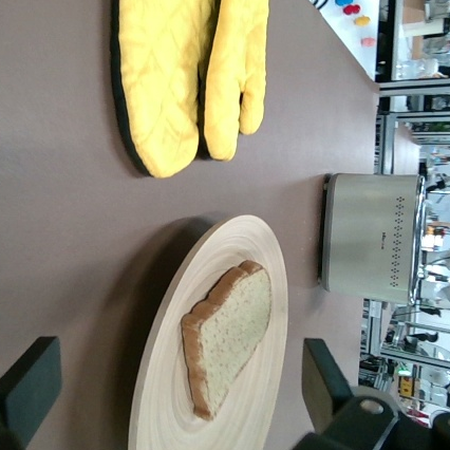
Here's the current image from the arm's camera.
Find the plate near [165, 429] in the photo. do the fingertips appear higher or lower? Higher.
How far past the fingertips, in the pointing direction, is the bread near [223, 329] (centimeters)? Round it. 22cm.
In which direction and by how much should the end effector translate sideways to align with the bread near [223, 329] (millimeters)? Right: 25mm.
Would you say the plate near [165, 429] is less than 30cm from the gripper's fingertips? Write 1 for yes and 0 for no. 1
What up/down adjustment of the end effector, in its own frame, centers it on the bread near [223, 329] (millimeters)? Down: 74mm.
